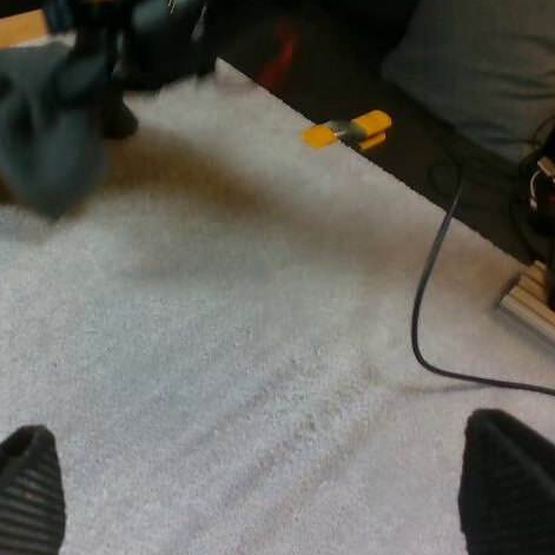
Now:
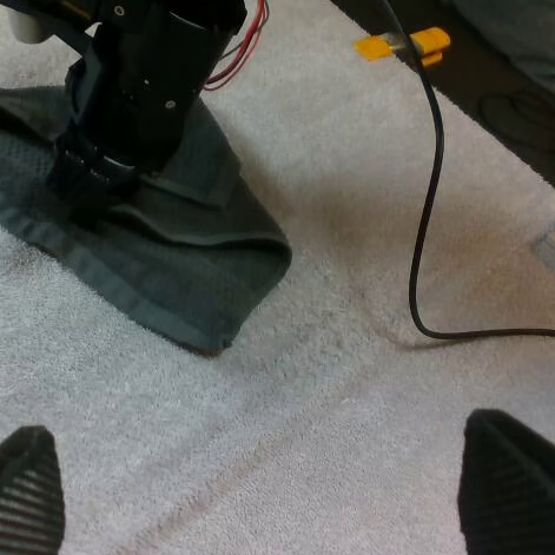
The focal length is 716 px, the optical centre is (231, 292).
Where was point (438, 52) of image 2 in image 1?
[381, 133]
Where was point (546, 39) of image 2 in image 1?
[485, 106]
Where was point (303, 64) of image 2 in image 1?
[254, 158]
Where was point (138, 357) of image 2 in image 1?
[115, 463]
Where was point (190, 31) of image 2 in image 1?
moved
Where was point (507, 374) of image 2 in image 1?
hidden
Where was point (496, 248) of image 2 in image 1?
[455, 316]
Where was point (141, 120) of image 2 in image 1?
moved
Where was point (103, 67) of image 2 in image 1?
moved
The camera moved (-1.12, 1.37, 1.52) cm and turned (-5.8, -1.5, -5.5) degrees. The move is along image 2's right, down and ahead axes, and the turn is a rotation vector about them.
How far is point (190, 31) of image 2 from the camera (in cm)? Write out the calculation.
Same point in image 1: it moved, so can't triangulate
Depth by eye ≈ 33.4 cm
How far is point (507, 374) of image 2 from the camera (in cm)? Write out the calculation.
Same point in image 1: hidden, so can't triangulate
Depth by eye ≈ 52.3 cm
